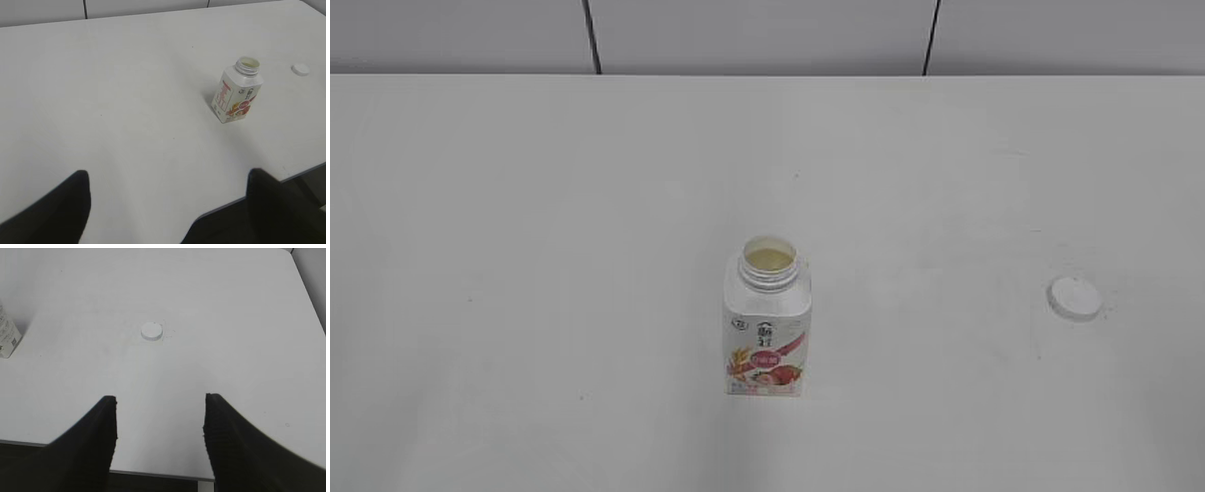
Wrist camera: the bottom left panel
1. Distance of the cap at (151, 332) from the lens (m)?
0.447 m.
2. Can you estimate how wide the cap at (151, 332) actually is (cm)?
3.9 cm.
